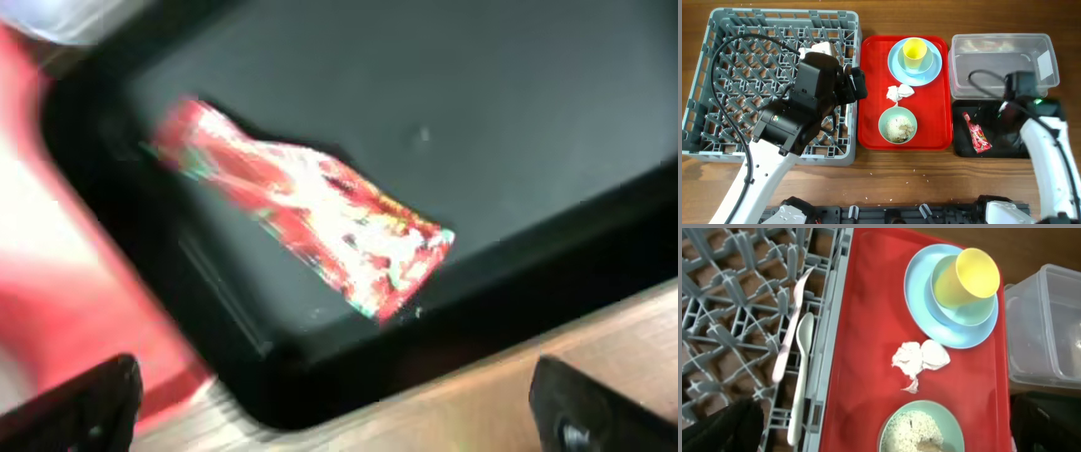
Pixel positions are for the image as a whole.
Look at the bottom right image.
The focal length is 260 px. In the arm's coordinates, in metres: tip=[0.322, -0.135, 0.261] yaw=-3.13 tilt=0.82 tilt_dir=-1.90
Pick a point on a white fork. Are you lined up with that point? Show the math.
White fork: pixel (790, 326)
Going straight down, the gripper lands at: (824, 403)
Gap right in the image ≈ -0.041 m
Gap up in the image ≈ 0.093 m
Image right, in the arm's axes = (cos(yaw), sin(yaw)) = (cos(-3.13), sin(-3.13)) = (-1.000, -0.012)
Image up, in the arm's axes = (-sin(yaw), cos(yaw)) = (0.012, -1.000)
Move = gap right * image right + gap up * image up = -0.041 * (-1.000, -0.012) + 0.093 * (0.012, -1.000) = (0.042, -0.093) m
Goal = tip + move = (0.322, -0.135) + (0.042, -0.093) = (0.364, -0.228) m
Length of the move = sqrt(0.042^2 + (-0.093)^2) = 0.102 m
Lined up (within 0.02 m)? 0.102 >= 0.02, so no
